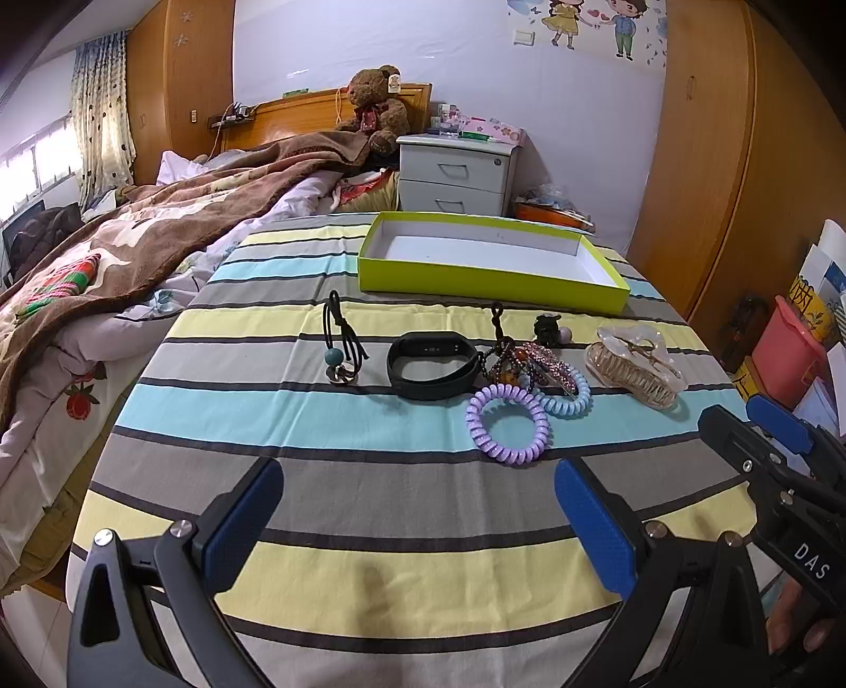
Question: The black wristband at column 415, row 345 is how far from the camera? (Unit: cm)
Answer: Its depth is about 23.6 cm.

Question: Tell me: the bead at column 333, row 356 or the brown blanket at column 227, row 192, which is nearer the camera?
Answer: The bead is closest.

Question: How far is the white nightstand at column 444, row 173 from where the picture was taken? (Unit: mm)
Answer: 995 mm.

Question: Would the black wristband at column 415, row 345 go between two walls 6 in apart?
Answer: yes

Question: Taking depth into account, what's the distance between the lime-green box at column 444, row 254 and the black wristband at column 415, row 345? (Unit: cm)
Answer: 17.6 cm or so.

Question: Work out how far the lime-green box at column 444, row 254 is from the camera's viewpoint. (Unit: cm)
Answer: About 36.5 cm from the camera.

